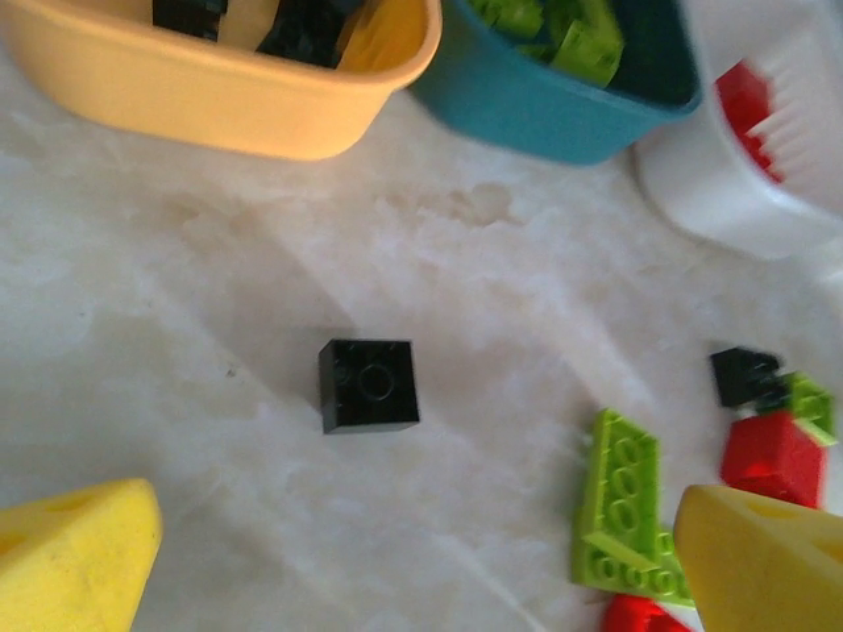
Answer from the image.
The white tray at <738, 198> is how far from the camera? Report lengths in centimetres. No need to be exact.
29 centimetres
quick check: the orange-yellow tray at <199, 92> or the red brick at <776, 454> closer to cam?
the orange-yellow tray
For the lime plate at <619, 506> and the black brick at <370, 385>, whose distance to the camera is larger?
the lime plate
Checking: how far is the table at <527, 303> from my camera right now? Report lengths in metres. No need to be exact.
0.26 metres
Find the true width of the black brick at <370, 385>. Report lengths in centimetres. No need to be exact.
4 centimetres
